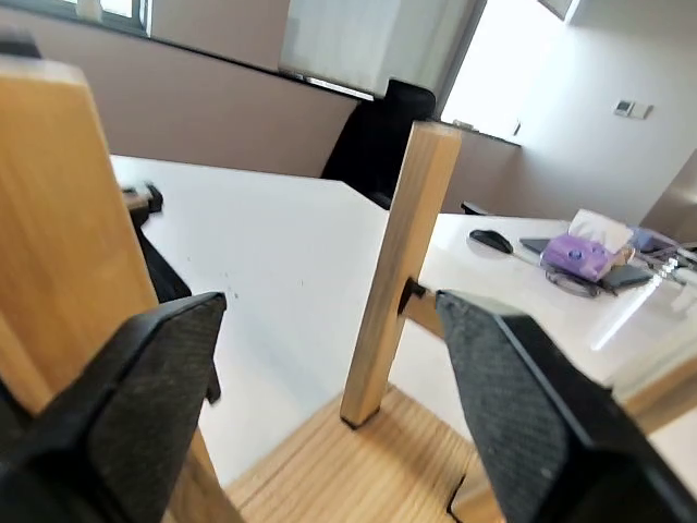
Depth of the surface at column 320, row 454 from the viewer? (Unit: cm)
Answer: 22.1 centimetres
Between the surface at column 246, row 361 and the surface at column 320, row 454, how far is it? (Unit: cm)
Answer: 10.6 centimetres
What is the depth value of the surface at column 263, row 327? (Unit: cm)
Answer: 33.1 centimetres
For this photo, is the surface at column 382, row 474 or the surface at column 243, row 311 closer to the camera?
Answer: The surface at column 382, row 474
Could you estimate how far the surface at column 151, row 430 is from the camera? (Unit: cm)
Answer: 6.5 centimetres
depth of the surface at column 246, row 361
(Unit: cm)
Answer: 28.7 centimetres
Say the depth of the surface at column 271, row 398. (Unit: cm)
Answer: 25.8 centimetres
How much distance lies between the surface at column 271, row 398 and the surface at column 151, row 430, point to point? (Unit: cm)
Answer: 20.4 centimetres
